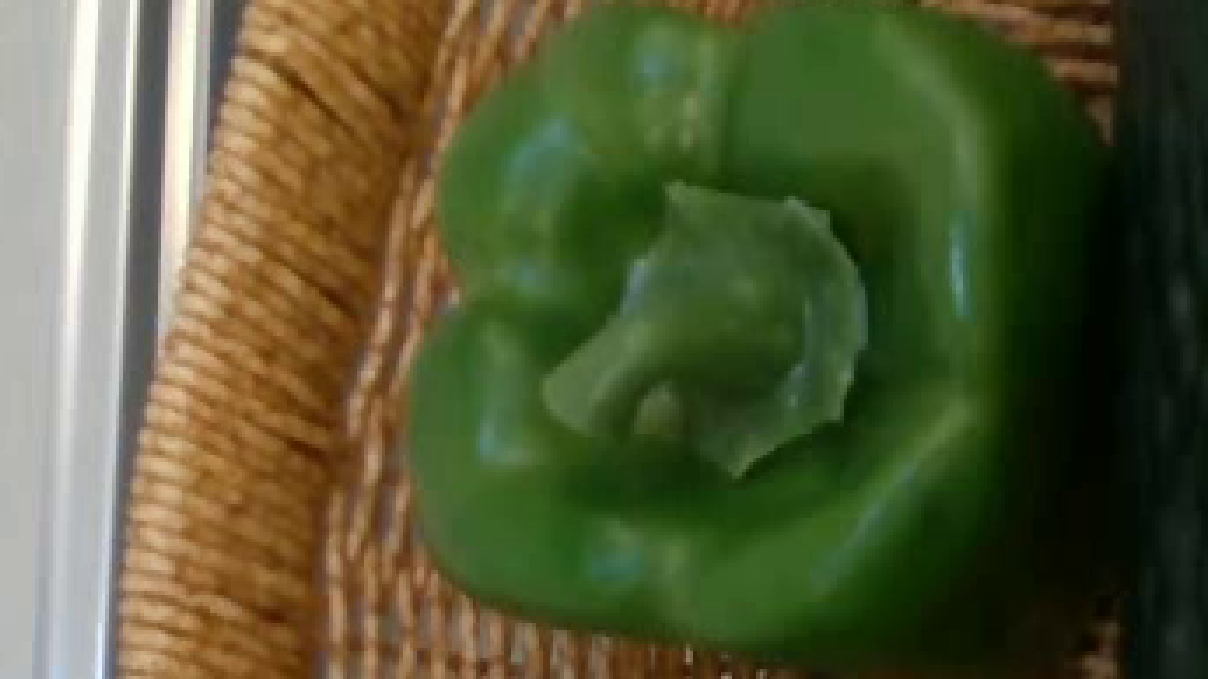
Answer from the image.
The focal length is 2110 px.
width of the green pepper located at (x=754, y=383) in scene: 6.4 cm
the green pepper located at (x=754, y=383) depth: 20.3 cm
